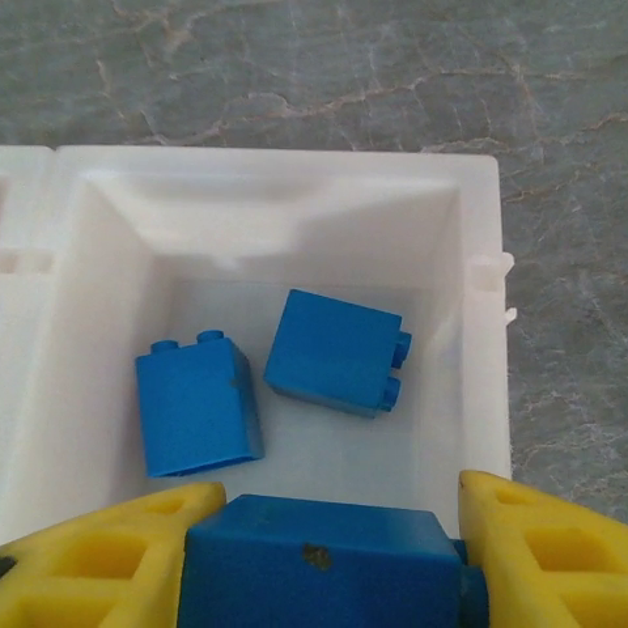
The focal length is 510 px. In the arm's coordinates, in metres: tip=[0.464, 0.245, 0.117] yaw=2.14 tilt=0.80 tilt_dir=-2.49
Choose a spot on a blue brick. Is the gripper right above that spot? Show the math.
Blue brick: at (322, 573)
Spot straight below the gripper: (335, 502)
Error right in the picture ≈ 0.000 m
Error up in the picture ≈ -0.009 m
Picture right, in the arm's axes = (cos(yaw), sin(yaw)) = (cos(2.14), sin(2.14)) = (-0.539, 0.842)
Picture up, in the arm's axes = (-sin(yaw), cos(yaw)) = (-0.842, -0.539)
Move = error right · picture right + error up · picture up = 0.000 · (-0.539, 0.842) + (-0.009) · (-0.842, -0.539) = (0.008, 0.005) m
Target = tip + move = (0.464, 0.245) + (0.008, 0.005) = (0.472, 0.250) m
Distance to move = √(0.008² + 0.005²) = 0.009 m
Lined up (within 0.02 m)? 0.009 < 0.02, so yes
